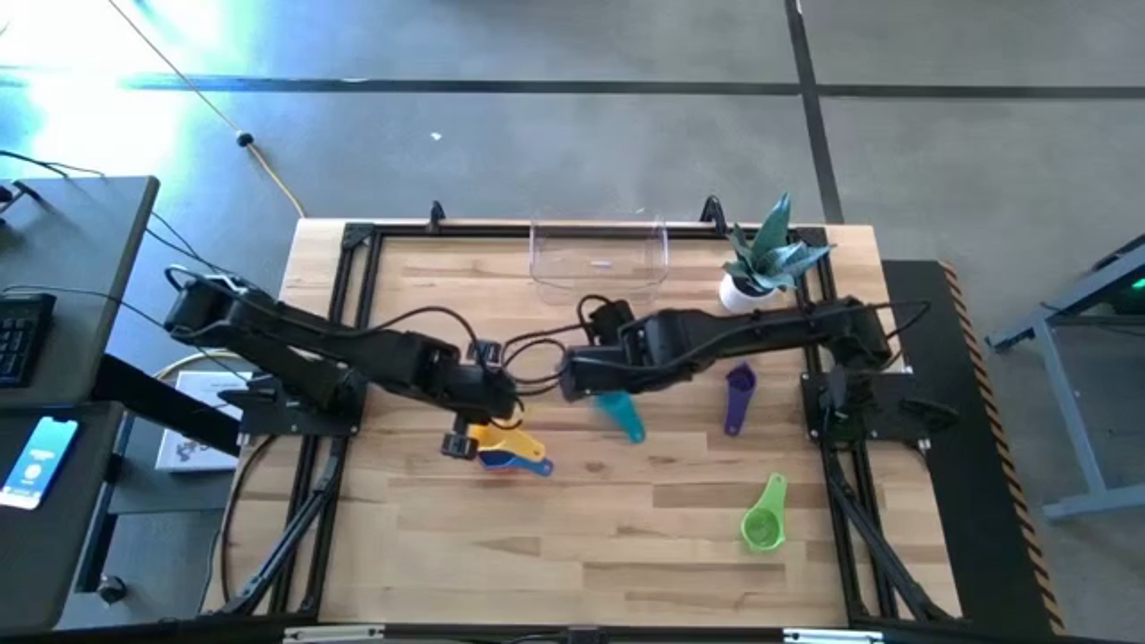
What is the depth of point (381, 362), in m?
0.694
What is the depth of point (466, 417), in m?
0.854
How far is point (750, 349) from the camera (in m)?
0.632
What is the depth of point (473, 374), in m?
0.721
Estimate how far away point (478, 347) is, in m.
0.878
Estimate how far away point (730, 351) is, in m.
0.629
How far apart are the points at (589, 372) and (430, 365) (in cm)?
24.2
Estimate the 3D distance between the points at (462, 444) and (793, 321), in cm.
48.9
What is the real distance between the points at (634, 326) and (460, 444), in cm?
34.1
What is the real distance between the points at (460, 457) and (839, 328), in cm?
53.5
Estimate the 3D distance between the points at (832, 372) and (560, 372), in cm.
46.1
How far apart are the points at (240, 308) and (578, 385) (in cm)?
39.8
